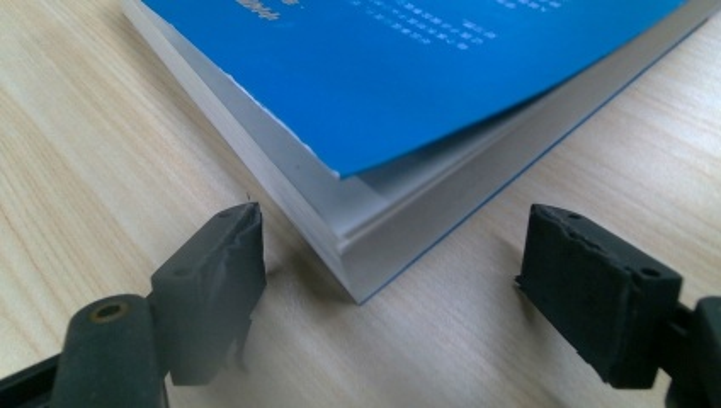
Quick one: depth of the spot at pixel (329, 107)? -> 70 millimeters
which of the spot at pixel (352, 293) and the spot at pixel (570, 340) does the camera see from farther away -> the spot at pixel (352, 293)
Is the camera more than 200 millimeters away from the spot at pixel (584, 19)? Answer yes or no. -> no
what is distance of the spot at pixel (524, 361) to the camera -> 94 millimeters
